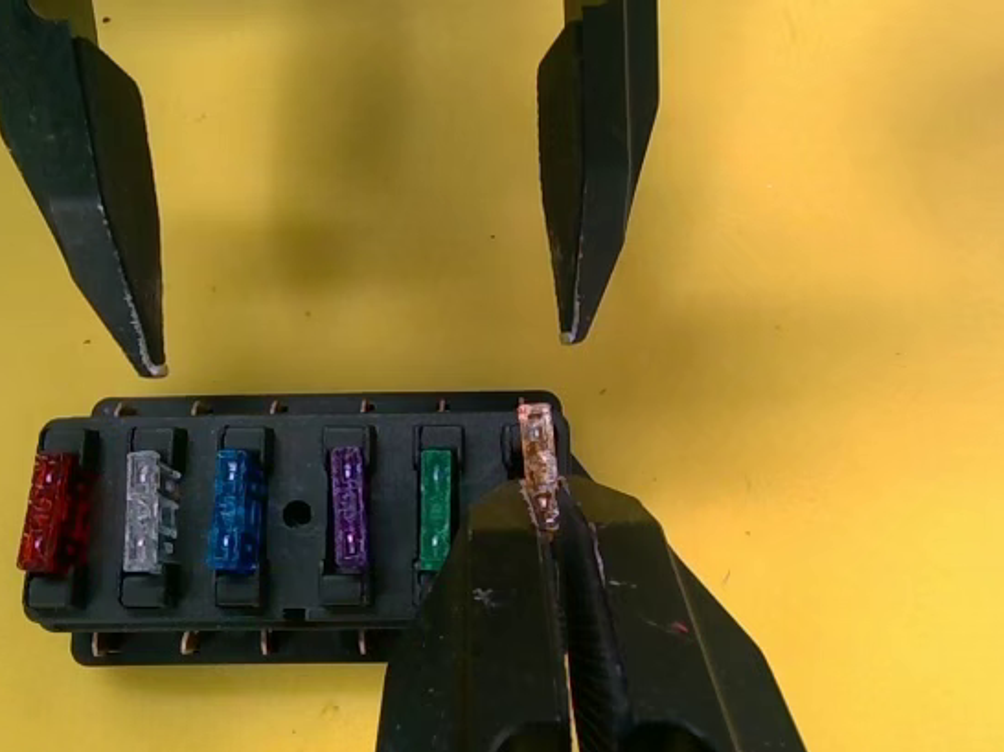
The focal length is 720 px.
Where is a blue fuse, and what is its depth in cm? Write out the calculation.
Position in the image: (236, 524)
Edge pixels: (231, 571), (244, 451)
Apparent size = sqrt((244 - 231)**2 + (571 - 451)**2) = 121 px
Real size ~ 2.0 cm
Depth = focal length * real size / apparent size = 720 * 2.0 / 121 = 11.9 cm
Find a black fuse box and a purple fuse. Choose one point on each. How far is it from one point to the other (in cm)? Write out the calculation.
Black fuse box: at (293, 611), depth ~ 12.2 cm
Purple fuse: at (346, 464), depth ~ 12.2 cm
Difference across the image ~ 2.6 cm
Depth difference = 12.2 - 12.2 = 0.0 cm
Straight-line distance = sqrt(difference across the image**2 + depth difference**2) = sqrt(2.6**2 + 0.0**2) = 2.6 cm
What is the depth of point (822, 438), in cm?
14.6
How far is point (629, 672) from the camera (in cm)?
6.2
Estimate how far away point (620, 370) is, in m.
0.148
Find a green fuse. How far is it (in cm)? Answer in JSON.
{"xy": [436, 464], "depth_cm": 12.2}
